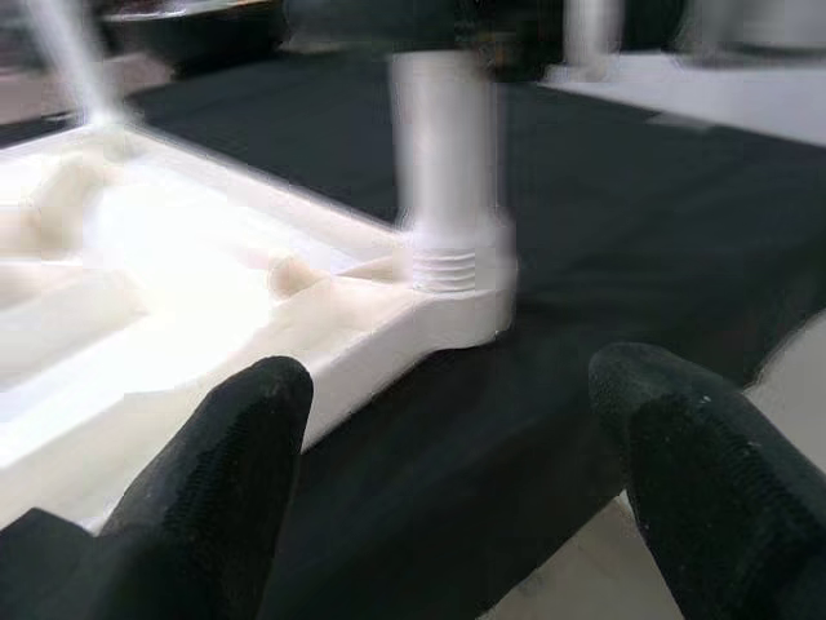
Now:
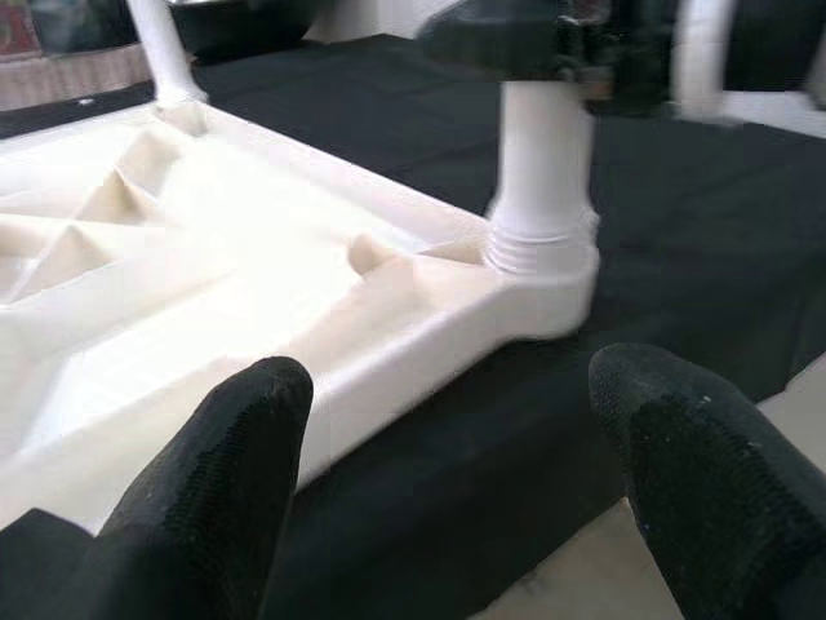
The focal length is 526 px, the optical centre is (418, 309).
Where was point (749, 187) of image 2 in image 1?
[665, 189]
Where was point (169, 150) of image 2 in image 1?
[94, 178]
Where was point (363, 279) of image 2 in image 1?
[285, 304]
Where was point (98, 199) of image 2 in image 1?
[15, 234]
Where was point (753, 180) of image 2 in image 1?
[669, 181]
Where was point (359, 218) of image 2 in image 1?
[286, 240]
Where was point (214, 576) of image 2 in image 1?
on the gripper
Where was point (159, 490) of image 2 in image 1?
on the gripper
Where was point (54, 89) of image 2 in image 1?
out of view
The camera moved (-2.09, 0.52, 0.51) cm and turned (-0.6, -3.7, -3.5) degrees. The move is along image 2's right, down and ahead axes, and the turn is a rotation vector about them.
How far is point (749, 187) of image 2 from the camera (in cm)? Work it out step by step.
In image 1: (665, 189)
Lens distortion: small
Corrected for the turn = (665, 189) rotated by (0.6, 3.7, 3.5) degrees = (716, 196)
Parallax in x = 716 − 749 = -33 px
Pixels from centre = 716 − 418 = 298 px
Depth = (focal length × move right − pixels from centre × move ahead) / parallax = (526 × (-2.09) − 298 × 0.51) / (-33) = (-1099.34 − 151.98) / (-33) = -1251.32 / (-33) = 37.9 cm
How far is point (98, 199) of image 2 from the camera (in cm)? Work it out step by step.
In image 1: (15, 234)
Lens distortion: small
Corrected for the turn = (15, 234) rotated by (0.6, 3.7, 3.5) degrees = (71, 209)
Parallax in x = 71 − 98 = -27 px
Pixels from centre = 71 − 418 = -347 px
Depth = (focal length × move right − pixels from centre × move ahead) / parallax = (526 × (-2.09) − (-347) × 0.51) / (-27) = (-1099.34 − (-176.97)) / (-27) = -922.37 / (-27) = 34.2 cm
